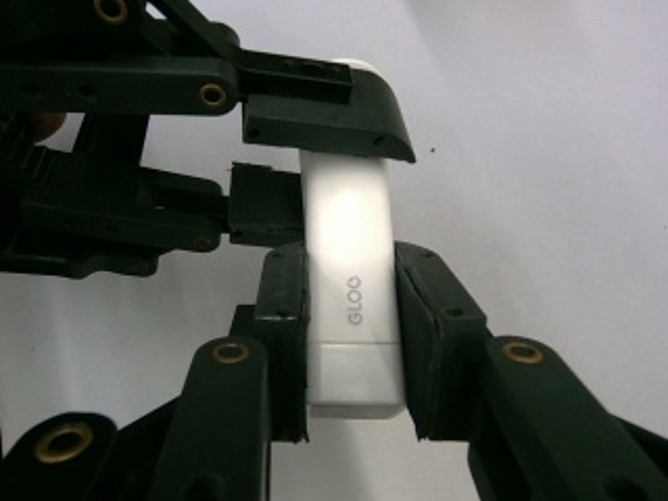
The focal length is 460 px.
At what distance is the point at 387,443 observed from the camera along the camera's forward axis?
6.90 inches

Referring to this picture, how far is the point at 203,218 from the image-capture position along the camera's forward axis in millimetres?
124

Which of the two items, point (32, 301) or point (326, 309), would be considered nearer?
point (326, 309)

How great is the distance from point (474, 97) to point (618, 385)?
0.145 m

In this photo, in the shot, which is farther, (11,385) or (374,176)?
(11,385)

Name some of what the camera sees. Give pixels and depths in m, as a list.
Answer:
- white glue stick (347, 241): 0.084 m

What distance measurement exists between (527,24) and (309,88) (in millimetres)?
218

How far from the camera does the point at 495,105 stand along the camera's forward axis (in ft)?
0.755

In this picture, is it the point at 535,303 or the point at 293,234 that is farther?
the point at 535,303

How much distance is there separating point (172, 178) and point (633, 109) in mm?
227

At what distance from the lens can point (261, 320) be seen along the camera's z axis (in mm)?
67

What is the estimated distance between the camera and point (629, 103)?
23.4 centimetres

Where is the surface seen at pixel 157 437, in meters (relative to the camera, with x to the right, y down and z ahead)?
(-0.024, 0.026, 0.061)

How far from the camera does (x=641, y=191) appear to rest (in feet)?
0.713

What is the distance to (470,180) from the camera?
0.706 ft

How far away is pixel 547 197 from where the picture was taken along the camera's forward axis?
21.4 cm

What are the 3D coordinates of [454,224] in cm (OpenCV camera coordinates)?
(5.4, -1.2, 20.8)

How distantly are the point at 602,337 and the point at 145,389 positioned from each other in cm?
18.8
